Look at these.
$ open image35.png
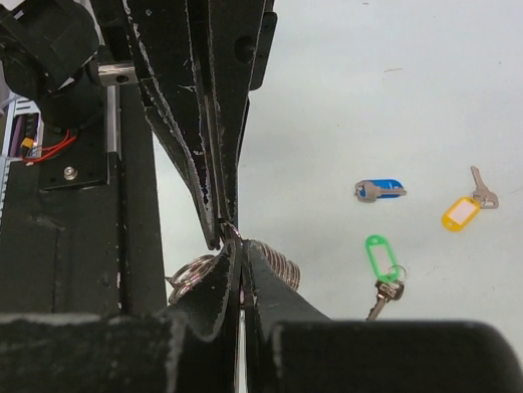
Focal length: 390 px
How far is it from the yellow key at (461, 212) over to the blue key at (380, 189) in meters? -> 0.085 meters
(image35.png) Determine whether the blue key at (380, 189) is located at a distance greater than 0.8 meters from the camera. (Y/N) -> N
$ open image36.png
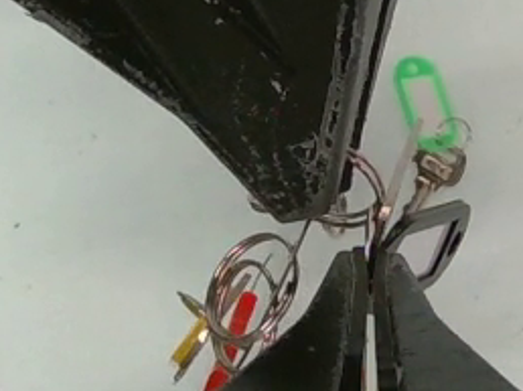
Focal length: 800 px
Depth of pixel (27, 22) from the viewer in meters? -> 0.354 meters
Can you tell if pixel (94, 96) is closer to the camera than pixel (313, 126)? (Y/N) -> N
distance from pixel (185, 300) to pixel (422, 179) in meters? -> 0.120 meters
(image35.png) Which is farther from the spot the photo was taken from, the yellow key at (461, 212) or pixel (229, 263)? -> the yellow key at (461, 212)
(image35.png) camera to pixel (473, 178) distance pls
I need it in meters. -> 0.434 meters
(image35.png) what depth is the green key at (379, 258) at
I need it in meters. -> 0.382 meters
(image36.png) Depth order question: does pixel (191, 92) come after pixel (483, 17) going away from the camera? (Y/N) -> N
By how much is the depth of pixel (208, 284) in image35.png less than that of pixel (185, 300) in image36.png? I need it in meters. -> 0.232 meters
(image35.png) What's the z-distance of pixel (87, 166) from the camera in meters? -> 0.415 meters
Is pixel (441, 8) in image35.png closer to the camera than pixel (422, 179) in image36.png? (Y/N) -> N
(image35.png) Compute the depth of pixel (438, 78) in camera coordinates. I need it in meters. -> 0.509 meters
